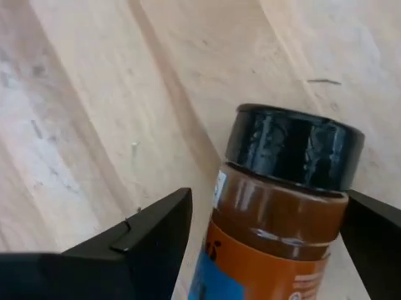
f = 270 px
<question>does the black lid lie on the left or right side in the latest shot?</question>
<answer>right</answer>
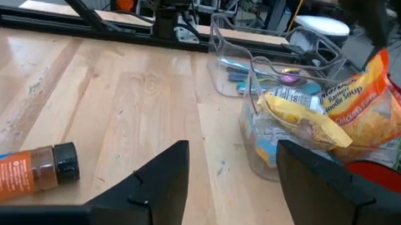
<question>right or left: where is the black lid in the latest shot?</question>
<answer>left</answer>
